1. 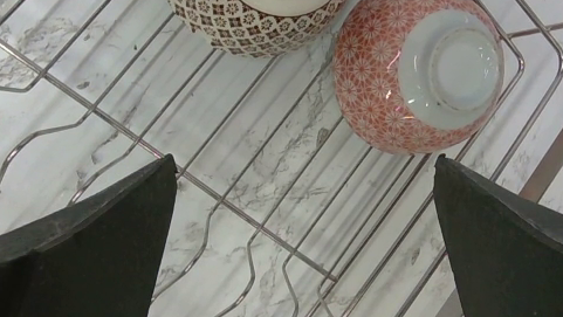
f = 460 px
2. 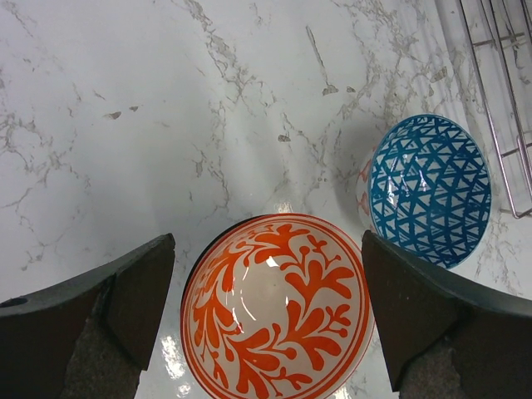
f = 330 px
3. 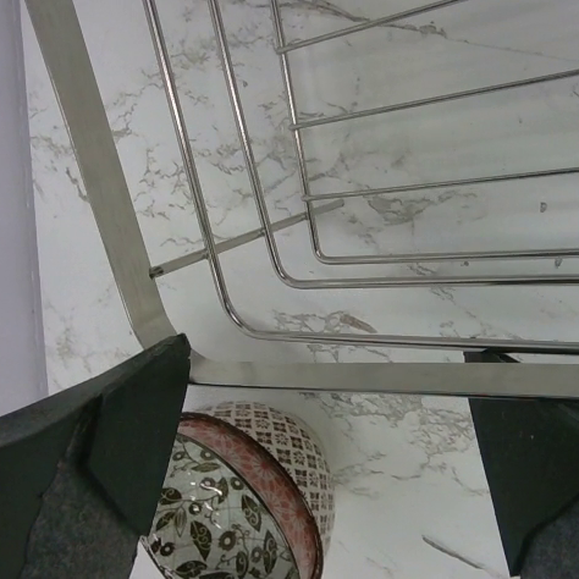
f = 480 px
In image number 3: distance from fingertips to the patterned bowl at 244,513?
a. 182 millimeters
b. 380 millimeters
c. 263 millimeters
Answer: a
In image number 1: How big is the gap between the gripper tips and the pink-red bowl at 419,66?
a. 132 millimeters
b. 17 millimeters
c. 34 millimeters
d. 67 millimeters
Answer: a
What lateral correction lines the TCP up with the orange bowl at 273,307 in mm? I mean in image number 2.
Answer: right: 4 millimeters
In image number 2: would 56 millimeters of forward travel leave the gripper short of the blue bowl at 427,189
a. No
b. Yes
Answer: b
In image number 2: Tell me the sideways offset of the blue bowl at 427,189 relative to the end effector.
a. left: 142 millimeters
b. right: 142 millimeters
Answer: b
